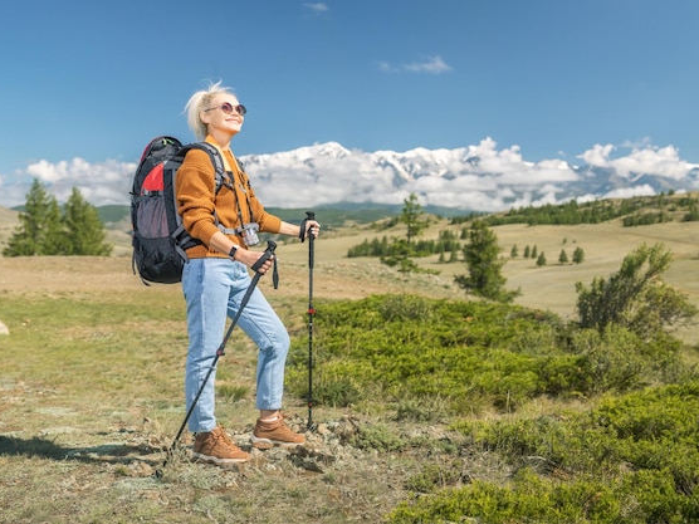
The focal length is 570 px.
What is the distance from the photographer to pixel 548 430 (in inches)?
213

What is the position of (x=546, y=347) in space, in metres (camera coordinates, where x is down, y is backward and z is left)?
(1.80, -11.89, -4.14)

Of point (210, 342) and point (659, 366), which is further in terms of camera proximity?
point (659, 366)

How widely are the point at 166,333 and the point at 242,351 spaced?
11.4ft

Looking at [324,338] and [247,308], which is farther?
[324,338]

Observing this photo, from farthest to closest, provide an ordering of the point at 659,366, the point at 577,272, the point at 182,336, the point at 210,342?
the point at 577,272
the point at 182,336
the point at 659,366
the point at 210,342

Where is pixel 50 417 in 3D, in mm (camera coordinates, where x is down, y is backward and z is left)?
(1934, -7109, 3702)

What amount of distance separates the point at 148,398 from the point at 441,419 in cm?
439

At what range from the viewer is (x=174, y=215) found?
4.52 metres

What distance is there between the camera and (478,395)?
802 cm

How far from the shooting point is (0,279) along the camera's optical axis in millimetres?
25054

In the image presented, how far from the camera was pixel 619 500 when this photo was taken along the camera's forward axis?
425 centimetres

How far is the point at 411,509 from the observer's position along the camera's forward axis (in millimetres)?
3974

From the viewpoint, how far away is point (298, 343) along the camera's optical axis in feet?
37.7

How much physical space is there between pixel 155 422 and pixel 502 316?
32.9 ft

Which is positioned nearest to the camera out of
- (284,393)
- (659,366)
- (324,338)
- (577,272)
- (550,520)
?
(550,520)

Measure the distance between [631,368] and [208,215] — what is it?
7506 mm

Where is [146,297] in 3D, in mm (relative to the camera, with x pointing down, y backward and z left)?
(1327, -21528, 7642)

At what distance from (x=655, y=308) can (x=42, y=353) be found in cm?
1494

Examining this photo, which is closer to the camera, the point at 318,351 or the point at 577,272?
the point at 318,351

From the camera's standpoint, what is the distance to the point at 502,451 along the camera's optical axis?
17.0 ft

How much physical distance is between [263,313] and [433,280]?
34.7 meters

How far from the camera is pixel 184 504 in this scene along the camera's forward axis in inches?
164
